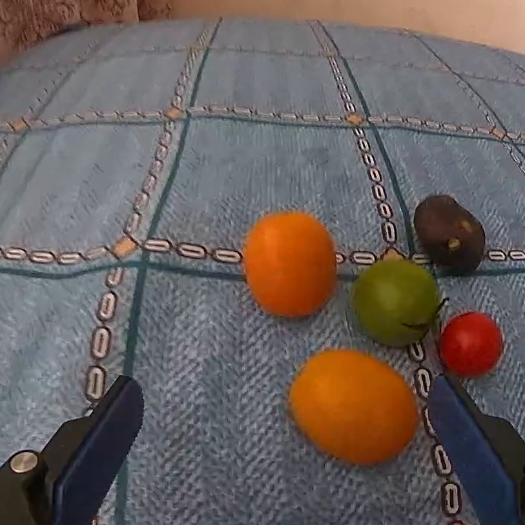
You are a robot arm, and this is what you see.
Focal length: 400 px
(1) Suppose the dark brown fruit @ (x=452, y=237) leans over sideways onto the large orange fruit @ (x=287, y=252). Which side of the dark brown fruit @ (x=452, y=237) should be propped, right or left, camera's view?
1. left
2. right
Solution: 1
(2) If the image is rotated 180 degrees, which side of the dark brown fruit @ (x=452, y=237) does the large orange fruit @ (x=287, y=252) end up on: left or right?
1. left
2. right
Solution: 2
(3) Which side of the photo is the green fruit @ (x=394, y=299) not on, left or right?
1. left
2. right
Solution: 1
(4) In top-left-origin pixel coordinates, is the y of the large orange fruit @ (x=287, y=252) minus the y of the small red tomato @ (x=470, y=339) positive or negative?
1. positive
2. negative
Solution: 2
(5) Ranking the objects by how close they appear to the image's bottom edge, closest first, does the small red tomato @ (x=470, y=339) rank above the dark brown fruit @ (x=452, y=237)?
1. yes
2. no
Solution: 1
